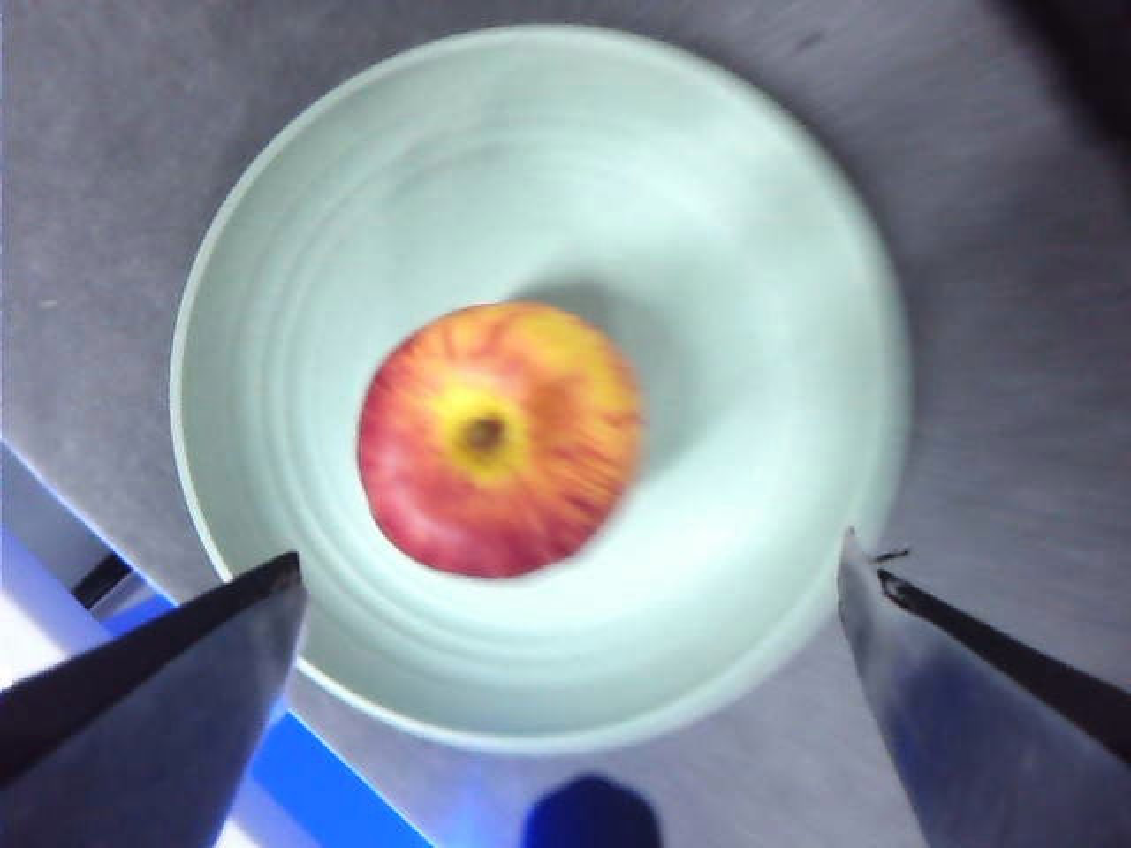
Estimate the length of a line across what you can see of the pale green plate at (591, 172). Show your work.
Actual size ≈ 19.8 cm
Opposite edges: (308, 109), (776, 664)
Apparent size = √((776 − 308)² + (664 − 109)²) = 726 px
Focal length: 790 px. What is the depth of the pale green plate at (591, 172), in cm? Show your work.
Depth = focal length × actual size / apparent size = 790 × 19.8 / 726 = 21.5 cm
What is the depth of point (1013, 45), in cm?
22.3
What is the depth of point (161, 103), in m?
0.232
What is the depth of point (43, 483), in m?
0.252
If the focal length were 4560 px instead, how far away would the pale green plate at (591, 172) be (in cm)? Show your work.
Depth = focal length × actual size / apparent size = 4560 × 19.8 / 726 = 124.4 cm
